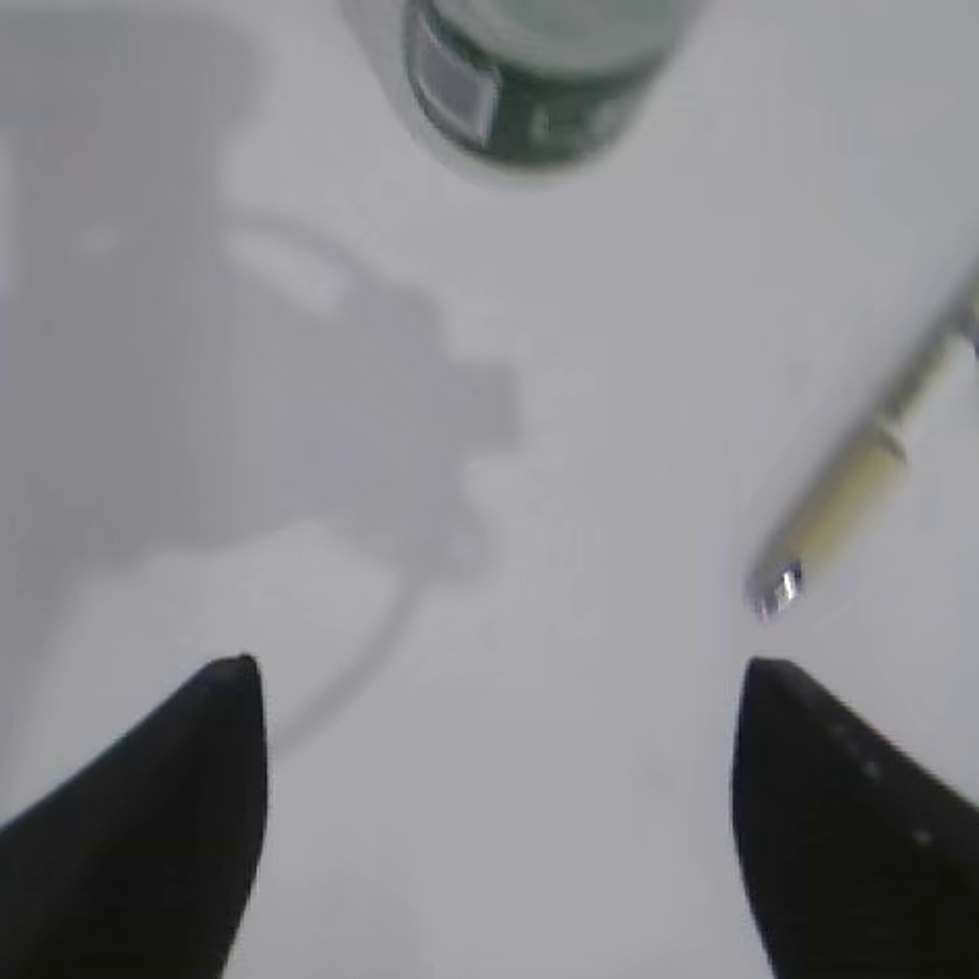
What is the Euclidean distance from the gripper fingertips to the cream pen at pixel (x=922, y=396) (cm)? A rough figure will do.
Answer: 18 centimeters.
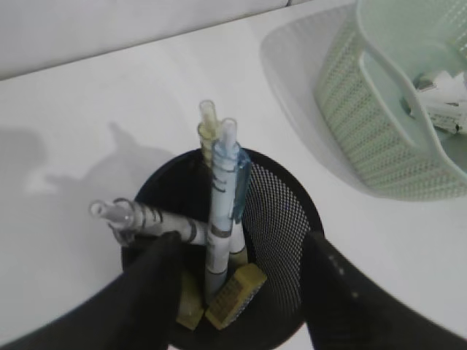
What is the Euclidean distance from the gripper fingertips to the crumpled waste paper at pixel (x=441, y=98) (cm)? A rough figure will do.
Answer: 27 centimeters.
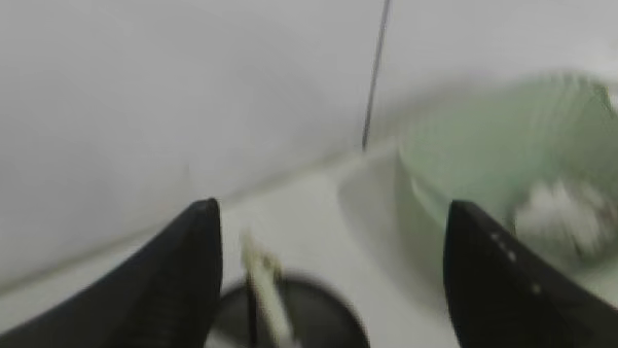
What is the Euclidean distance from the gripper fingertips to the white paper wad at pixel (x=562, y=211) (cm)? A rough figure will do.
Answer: 32 centimeters.
